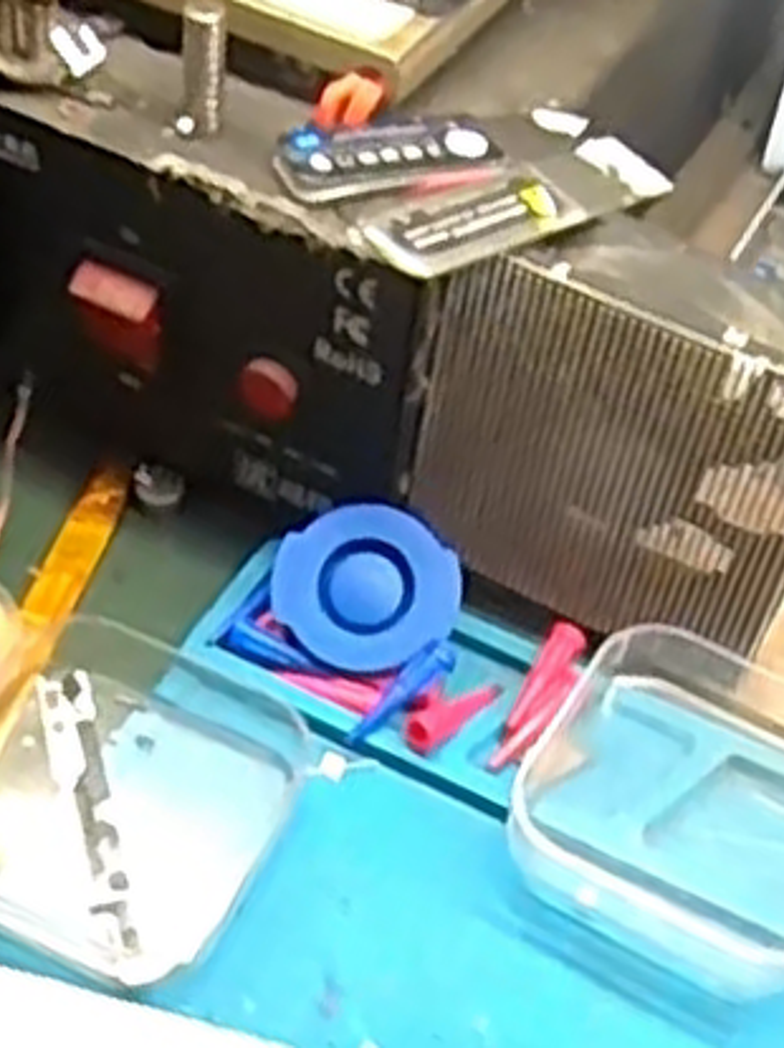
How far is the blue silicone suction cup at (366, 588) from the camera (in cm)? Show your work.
Edge pixels: (270, 588), (462, 588)
Real size ≈ 4.0 cm
Apparent size = 462 − 270 = 192 px
Focal length ≈ 1610 px
Distance = focal length × real size / apparent size = 1610 × 4.0 / 192 = 33.5 cm
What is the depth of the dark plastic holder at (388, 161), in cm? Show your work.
Edge pixels: (273, 167), (504, 153)
Real size ≈ 4.5 cm
Apparent size = √((504 − 273)² + (167 − 153)²) = 231 px
Distance = focal length × real size / apparent size = 1610 × 4.5 / 231 = 31.4 cm
